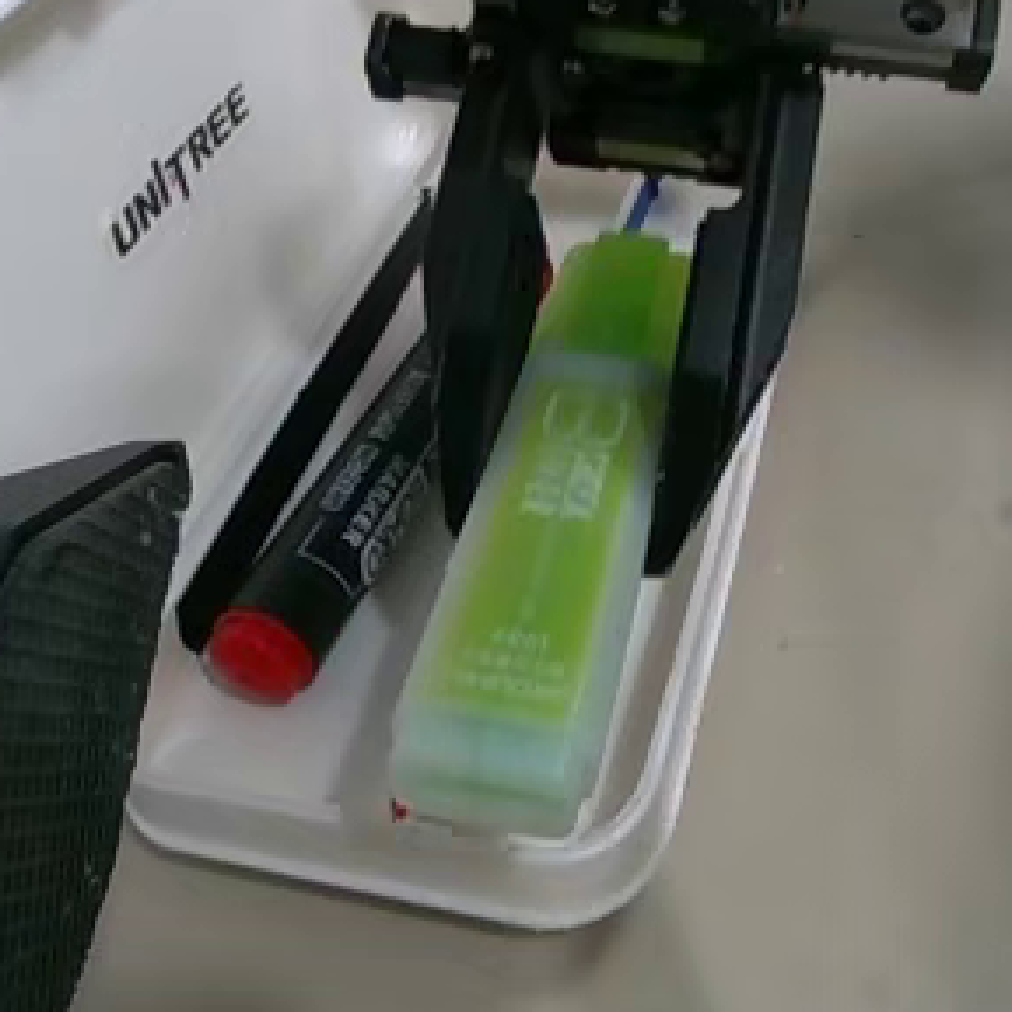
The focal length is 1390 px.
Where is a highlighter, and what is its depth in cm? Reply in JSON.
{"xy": [548, 544], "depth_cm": 18.4}
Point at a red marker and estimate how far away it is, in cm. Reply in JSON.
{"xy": [320, 544], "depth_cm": 23.4}
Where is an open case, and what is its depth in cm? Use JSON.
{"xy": [5, 246], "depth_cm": 20.6}
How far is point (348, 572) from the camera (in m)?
0.235
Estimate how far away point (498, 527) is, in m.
0.187
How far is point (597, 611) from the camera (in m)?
0.179
